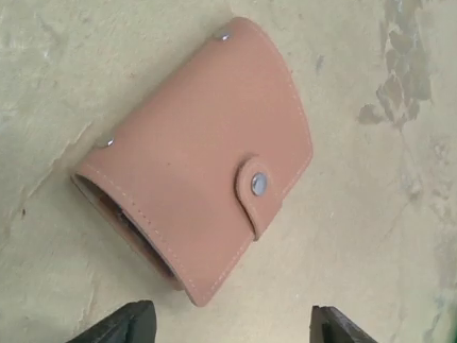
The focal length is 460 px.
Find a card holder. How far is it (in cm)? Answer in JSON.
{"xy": [187, 178], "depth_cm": 17.6}
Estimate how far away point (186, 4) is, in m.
0.19
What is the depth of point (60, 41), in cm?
15.6
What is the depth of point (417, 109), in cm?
36.4
